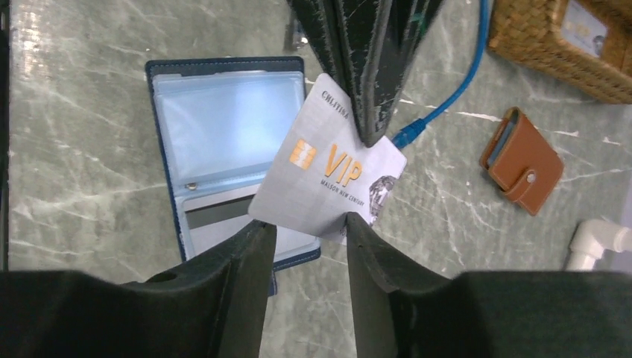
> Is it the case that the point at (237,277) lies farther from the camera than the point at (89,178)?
No.
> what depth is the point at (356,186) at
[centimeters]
14.4 cm.
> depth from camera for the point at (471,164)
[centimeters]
33.1 cm.
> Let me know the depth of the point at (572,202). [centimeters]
42.1 cm.
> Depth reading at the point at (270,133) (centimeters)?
22.4 cm.
